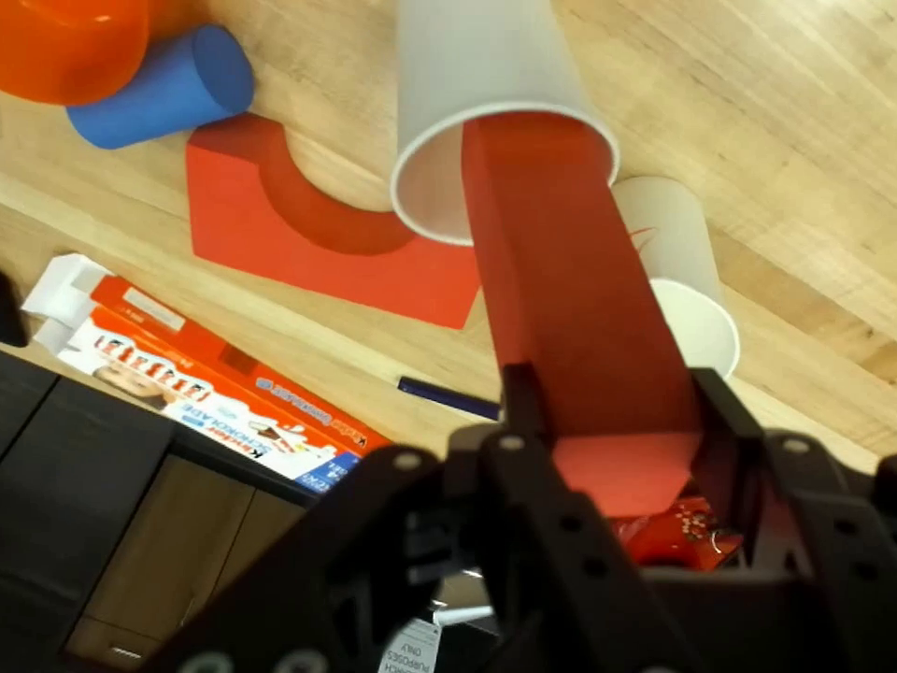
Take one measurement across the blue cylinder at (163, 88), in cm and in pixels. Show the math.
True size ≈ 8.2 cm
Edge pixels: (70, 120), (248, 60)
Size in pixels = √((248 - 70)² + (120 - 60)²) = 188 px
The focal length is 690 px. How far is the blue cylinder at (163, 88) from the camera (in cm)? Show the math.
Distance from the camera = focal length × true size / size in pixels = 690 × 8.2 / 188 = 30.1 cm
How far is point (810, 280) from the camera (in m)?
0.366
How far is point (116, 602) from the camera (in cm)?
216.8
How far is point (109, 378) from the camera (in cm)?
47.9
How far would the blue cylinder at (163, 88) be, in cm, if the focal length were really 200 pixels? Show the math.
Distance from the camera = focal length × true size / size in pixels = 200 × 8.2 / 188 = 8.7 cm
